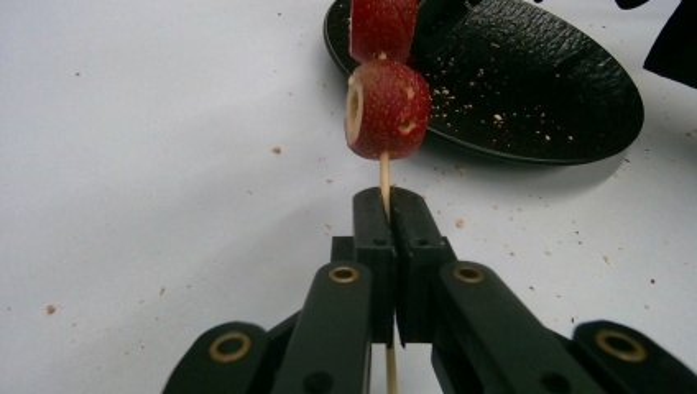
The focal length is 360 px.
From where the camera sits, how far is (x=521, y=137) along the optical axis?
196 millimetres

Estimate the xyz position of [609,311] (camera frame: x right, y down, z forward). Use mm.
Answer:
(112, 49, 152)

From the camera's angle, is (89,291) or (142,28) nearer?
(89,291)

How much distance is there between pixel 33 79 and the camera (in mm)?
188

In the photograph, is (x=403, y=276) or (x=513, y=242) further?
(x=513, y=242)

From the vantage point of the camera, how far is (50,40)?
0.689 feet

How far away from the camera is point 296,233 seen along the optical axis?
0.504 ft

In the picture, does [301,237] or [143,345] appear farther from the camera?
[301,237]

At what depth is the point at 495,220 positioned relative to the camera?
174mm

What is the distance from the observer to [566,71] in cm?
25.3

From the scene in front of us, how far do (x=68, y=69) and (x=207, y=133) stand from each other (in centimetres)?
9.4

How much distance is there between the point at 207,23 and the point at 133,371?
222 millimetres

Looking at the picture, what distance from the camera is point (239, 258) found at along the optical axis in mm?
143

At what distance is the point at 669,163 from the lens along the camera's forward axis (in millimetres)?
225

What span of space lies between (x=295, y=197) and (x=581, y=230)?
144 mm

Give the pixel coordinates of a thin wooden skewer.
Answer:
[383, 176]

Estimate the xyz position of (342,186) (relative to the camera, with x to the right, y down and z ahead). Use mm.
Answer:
(-3, -5, 174)

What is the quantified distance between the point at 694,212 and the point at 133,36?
34.9cm
